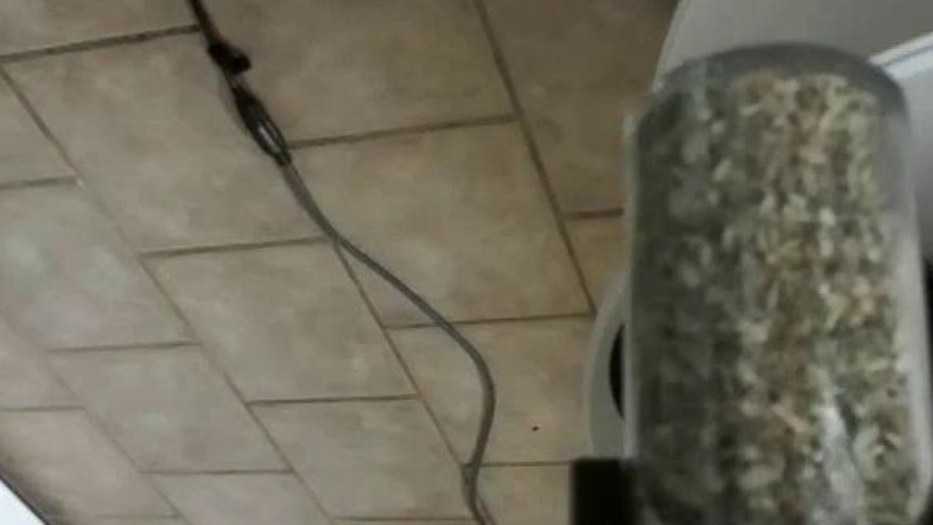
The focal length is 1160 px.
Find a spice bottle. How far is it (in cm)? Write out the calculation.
Position in the image: (778, 325)
Endpoints: (629, 325), (924, 310)
Apparent span = sqrt((924 - 629)**2 + (325 - 310)**2) = 295 px
True span ~ 3.7 cm
Depth = focal length * true span / apparent span = 1160 * 3.7 / 295 = 14.5 cm
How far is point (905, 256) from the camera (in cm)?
14.6
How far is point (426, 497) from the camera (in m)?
1.96
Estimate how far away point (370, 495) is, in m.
1.99
